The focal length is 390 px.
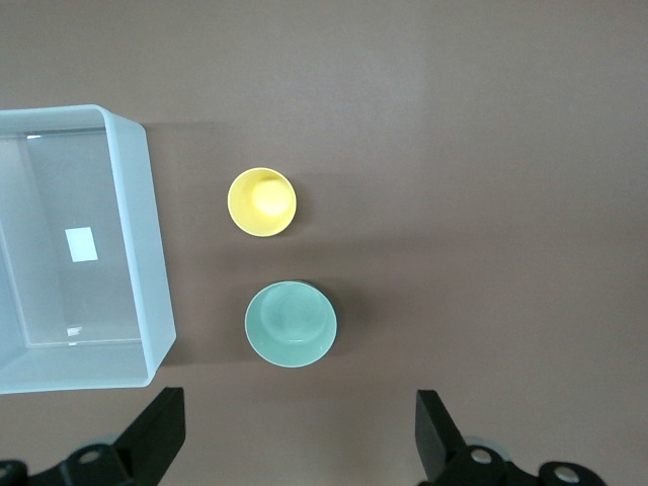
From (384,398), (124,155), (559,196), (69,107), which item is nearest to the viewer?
(69,107)

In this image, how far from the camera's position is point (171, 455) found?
0.457 ft

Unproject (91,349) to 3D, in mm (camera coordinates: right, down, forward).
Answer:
(-335, 146, 553)

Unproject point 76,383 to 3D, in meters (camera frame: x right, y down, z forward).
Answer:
(-0.302, 0.164, 0.469)

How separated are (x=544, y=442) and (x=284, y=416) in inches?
15.78

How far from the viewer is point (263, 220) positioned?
510 millimetres

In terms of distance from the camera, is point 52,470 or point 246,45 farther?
point 246,45

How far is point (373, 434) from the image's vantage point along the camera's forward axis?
59.6 cm

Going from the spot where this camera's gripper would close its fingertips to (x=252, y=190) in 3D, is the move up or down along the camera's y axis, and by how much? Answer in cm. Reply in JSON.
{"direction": "up", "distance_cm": 13.5}

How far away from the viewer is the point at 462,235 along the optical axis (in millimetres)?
526

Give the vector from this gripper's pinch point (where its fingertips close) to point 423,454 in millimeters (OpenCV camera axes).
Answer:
(44, 11, -26)

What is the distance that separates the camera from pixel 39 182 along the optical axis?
0.512m

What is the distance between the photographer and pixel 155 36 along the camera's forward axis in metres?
0.475

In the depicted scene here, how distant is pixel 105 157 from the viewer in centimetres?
50.5

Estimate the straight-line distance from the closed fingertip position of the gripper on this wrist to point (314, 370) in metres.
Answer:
0.425

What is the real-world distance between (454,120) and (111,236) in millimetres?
476

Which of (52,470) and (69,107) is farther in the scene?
(69,107)

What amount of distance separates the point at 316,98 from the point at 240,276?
0.256m

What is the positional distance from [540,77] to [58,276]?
68.8 centimetres

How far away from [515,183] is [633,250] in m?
0.192

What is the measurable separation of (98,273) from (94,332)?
0.090 meters

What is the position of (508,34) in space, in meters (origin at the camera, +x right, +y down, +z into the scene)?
(0.220, -0.258, 0.472)

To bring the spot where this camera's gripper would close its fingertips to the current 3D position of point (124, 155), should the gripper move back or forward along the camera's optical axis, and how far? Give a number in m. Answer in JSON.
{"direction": "forward", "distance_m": 0.269}

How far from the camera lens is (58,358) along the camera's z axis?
20.95 inches

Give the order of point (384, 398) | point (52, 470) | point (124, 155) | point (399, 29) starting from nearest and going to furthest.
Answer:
1. point (52, 470)
2. point (124, 155)
3. point (399, 29)
4. point (384, 398)

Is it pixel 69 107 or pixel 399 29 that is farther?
pixel 399 29

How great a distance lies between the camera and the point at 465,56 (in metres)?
0.477
